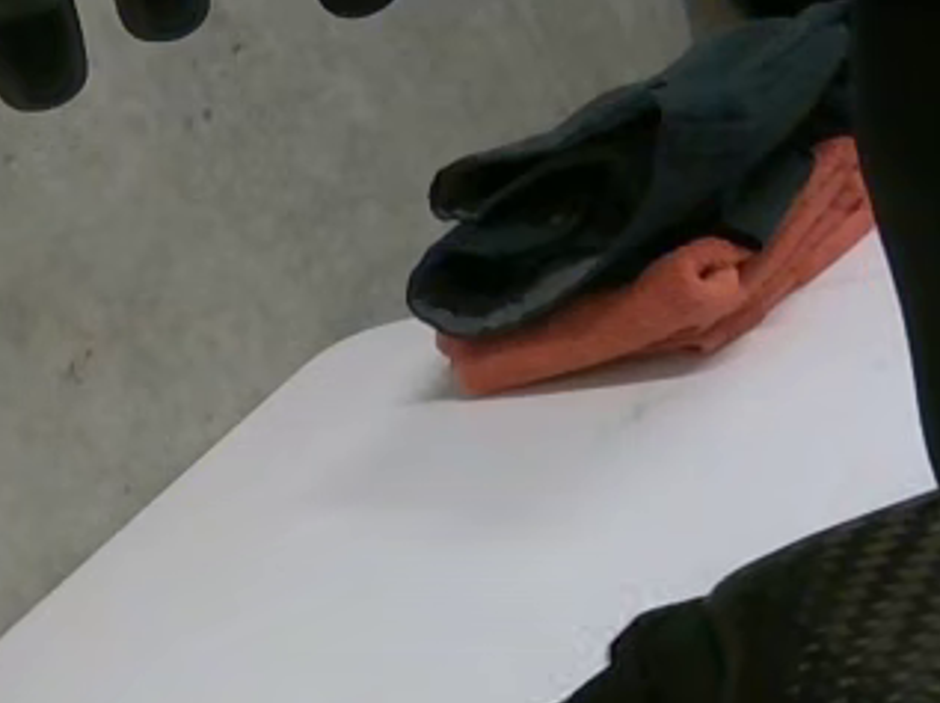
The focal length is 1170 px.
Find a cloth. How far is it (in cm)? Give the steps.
Location: (683, 155)
Edge pixels: (600, 100), (672, 246)
Apparent span = √((672 − 600)² + (246 − 100)²) = 163 px
Physical span ≈ 8.2 cm
Distance from the camera = focal length × physical span / apparent span = 1170 × 8.2 / 163 = 58.9 cm
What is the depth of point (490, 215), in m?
0.634
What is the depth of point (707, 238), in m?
0.554
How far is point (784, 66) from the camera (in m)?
0.565
